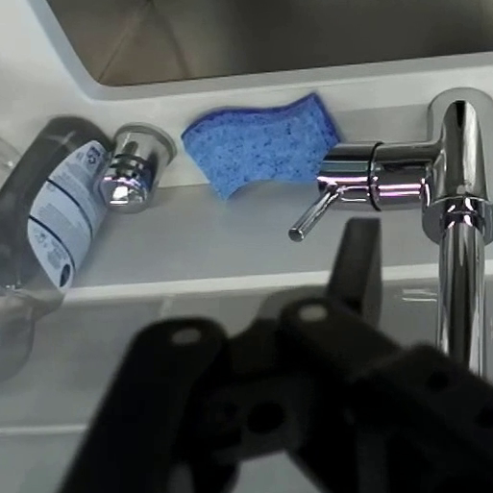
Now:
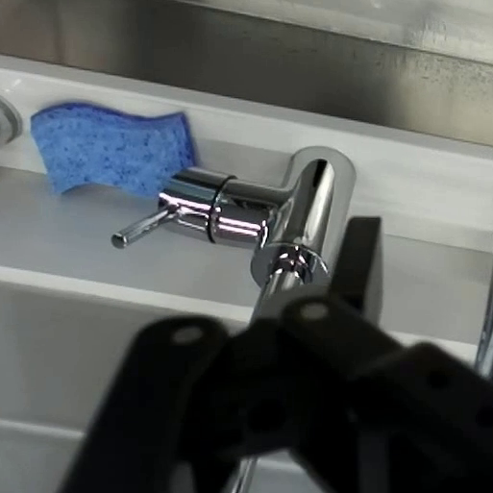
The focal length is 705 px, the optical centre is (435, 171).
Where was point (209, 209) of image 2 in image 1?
[367, 181]
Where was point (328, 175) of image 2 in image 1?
[470, 115]
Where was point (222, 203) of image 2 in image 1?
[377, 171]
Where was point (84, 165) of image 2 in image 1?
[240, 168]
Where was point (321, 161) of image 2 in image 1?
[459, 103]
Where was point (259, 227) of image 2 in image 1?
[420, 185]
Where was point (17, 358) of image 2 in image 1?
hidden
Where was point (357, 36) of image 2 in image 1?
out of view
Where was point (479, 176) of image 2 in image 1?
out of view
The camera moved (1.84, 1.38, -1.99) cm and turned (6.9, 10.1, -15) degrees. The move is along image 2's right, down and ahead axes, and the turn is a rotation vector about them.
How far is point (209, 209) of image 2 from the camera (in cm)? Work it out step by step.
Same point in image 1: (367, 181)
Lens distortion: small
Corrected for the turn = (367, 181) rotated by (-6.9, -10.1, 15) degrees = (227, 232)
Parallax in y = 232 - 209 = 23 px
Pixels from centre = 232 - 171 = 61 px
Depth = (focal length × move down - pixels from centre × move ahead) / parallax = (705 × 1.38 - 61 × (-1.99)) / 23 = (972.9 - (-121.39)) / 23 = 1094.29 / 23 = 47.6 cm
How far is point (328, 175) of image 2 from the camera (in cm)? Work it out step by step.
Same point in image 1: (470, 115)
Lens distortion: small
Corrected for the turn = (470, 115) rotated by (-6.9, -10.1, 15) degrees = (349, 194)
Parallax in x = 349 - 328 = 21 px
Pixels from centre = 349 - 435 = -86 px
Depth = (focal length × move right - pixels from centre × move ahead) / parallax = (705 × 1.84 - (-86) × (-1.99)) / 21 = (1297.2 - 171.14) / 21 = 1126.06 / 21 = 53.6 cm
